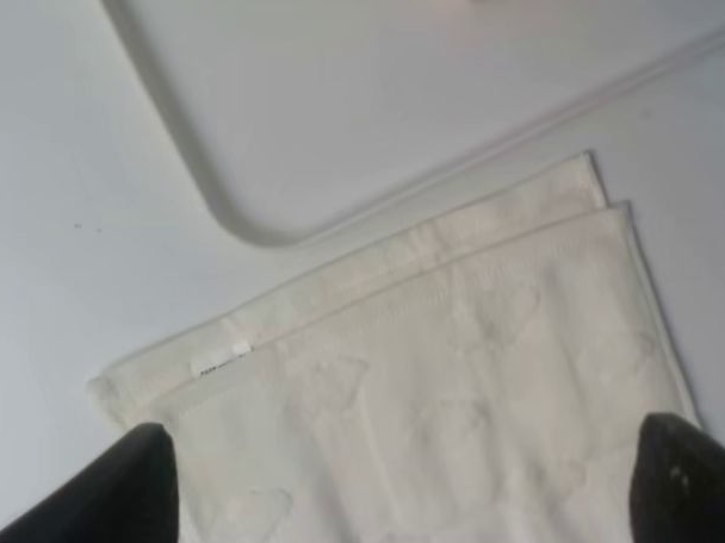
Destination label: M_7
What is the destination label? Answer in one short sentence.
The destination label is M_7.
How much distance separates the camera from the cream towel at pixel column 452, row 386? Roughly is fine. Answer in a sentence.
The distance between the lens and the cream towel at pixel column 452, row 386 is 35 centimeters.
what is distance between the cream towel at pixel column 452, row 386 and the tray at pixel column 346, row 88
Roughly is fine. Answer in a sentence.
In the real scene, the cream towel at pixel column 452, row 386 and the tray at pixel column 346, row 88 are separated by 15 centimeters, point to point.
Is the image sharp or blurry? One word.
Blurry
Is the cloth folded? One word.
Yes
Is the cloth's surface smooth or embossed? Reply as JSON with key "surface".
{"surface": "embossed"}
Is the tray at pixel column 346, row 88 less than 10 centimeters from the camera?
no
